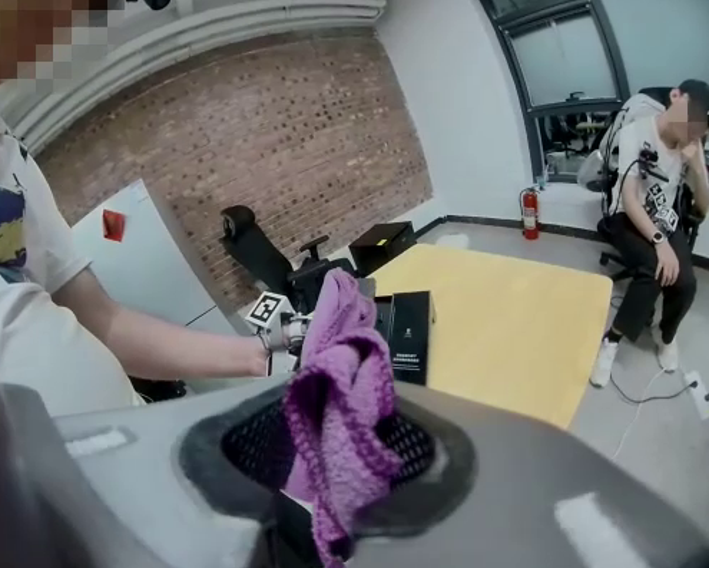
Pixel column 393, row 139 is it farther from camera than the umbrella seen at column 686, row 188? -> I don't see the umbrella anywhere in the frame.
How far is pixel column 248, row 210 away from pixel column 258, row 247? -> The distance is about 26.1 centimetres.
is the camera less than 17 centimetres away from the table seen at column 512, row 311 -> Nope
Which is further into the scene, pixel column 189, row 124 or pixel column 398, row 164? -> Pixel column 398, row 164, by depth.
